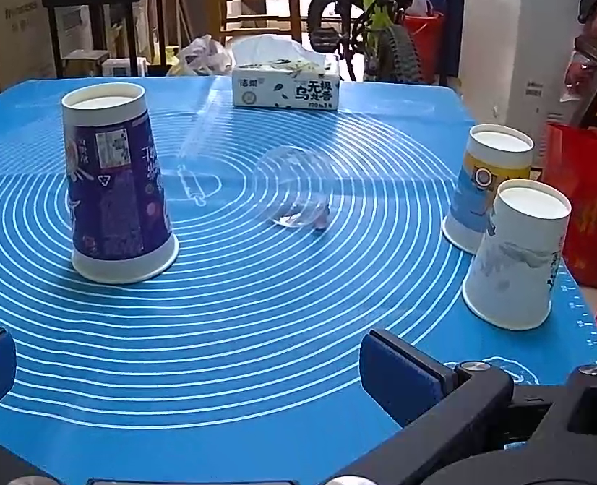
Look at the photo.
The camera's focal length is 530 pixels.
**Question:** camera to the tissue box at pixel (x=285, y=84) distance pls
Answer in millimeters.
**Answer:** The camera is 644 mm from the tissue box at pixel (x=285, y=84).

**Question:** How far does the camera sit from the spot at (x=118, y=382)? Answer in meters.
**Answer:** Maybe 0.287 m.

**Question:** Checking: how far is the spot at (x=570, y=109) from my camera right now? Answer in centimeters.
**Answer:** Estimated at 125.3 cm.

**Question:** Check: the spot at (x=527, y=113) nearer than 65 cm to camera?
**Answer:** No.

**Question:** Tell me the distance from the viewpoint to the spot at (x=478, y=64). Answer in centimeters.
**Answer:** The spot at (x=478, y=64) sits about 178.8 cm away.

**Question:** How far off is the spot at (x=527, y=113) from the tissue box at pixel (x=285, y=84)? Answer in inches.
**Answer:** roughly 44.1 in

